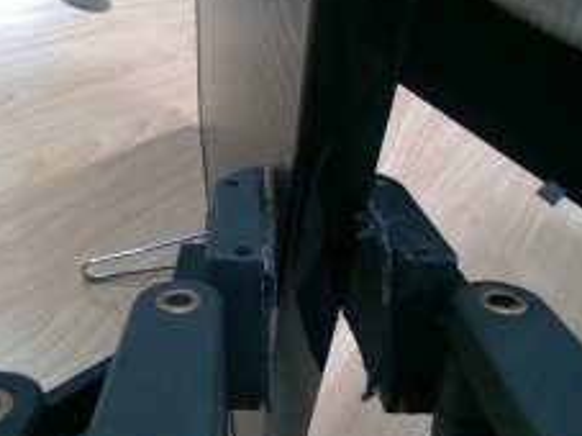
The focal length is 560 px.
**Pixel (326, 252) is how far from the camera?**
~9.2 cm

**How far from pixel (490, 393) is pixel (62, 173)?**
~31.3 cm

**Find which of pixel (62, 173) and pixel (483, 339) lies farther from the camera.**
Pixel (62, 173)

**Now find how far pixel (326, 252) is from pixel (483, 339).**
~3.1 cm

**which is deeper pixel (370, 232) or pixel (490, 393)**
Pixel (370, 232)

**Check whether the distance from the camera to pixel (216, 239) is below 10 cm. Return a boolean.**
True

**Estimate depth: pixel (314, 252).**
~9.2 cm

